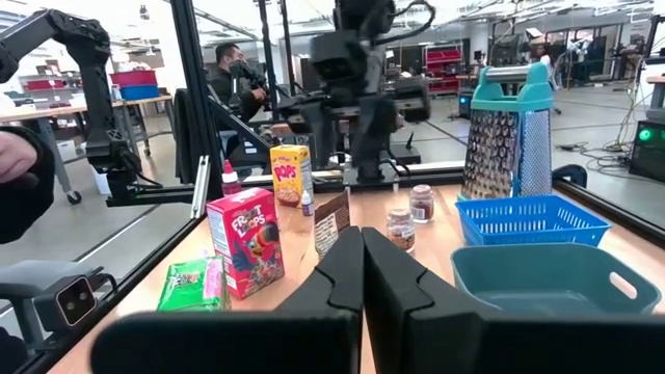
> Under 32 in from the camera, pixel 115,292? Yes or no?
yes
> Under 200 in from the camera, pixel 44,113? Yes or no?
yes
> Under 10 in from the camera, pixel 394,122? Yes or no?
no
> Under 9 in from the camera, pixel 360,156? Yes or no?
no
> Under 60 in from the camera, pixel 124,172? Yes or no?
yes
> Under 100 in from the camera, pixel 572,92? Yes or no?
no
